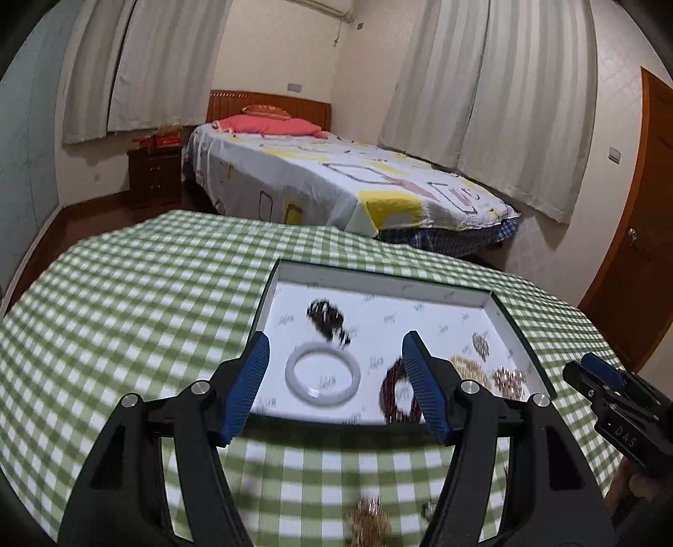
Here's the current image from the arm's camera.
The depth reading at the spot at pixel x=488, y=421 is 5.5 cm.
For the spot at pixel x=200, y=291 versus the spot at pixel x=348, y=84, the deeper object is the spot at pixel x=348, y=84.
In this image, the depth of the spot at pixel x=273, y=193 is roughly 77.6 cm.
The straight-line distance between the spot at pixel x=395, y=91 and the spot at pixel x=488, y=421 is 234.2 cm.
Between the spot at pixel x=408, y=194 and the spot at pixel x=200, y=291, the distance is 55.3 cm.
